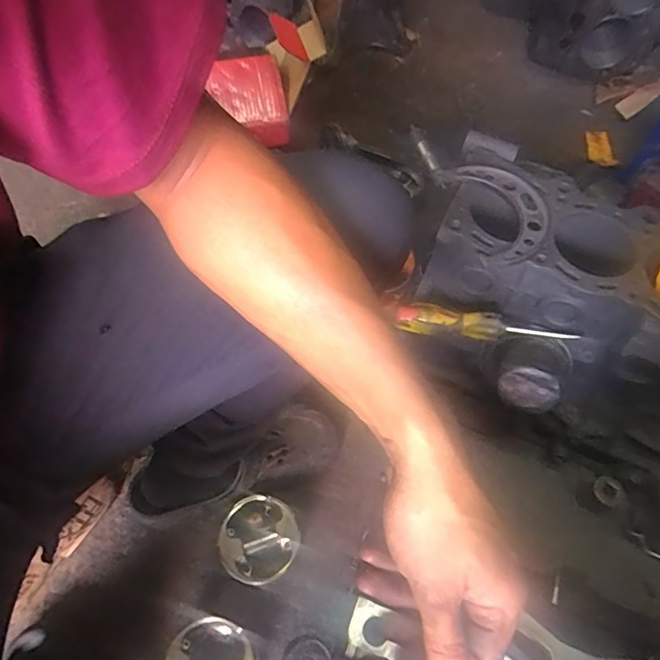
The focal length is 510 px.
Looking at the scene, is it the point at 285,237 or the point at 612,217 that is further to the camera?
the point at 612,217

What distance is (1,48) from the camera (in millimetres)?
189

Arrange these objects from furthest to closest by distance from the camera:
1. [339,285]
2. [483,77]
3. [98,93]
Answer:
1. [483,77]
2. [339,285]
3. [98,93]

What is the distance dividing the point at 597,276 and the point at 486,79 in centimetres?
73.8

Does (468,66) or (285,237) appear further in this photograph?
(468,66)

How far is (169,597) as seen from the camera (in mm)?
599

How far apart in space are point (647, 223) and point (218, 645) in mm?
653

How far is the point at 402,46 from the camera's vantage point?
3.618 feet

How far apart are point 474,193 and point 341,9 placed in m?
0.680

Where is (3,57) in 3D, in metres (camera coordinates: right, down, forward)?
(-0.124, -0.103, 0.192)

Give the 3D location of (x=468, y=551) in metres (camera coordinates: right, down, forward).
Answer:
(0.068, 0.109, 0.248)

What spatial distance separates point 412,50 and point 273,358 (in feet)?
3.410

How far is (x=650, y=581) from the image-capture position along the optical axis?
2.027ft

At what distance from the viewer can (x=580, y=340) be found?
55.6 centimetres

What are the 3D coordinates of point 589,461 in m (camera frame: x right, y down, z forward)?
(0.337, 0.172, 0.658)

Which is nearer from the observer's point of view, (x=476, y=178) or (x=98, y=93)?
(x=98, y=93)

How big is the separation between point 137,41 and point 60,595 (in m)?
0.618

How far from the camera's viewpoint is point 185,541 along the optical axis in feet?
2.054

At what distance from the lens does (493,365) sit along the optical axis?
639mm

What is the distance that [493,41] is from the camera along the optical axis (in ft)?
3.736

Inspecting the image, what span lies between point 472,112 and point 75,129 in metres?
0.950

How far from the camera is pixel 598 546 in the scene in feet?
2.135

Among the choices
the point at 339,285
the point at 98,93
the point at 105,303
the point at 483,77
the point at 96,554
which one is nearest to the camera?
the point at 98,93
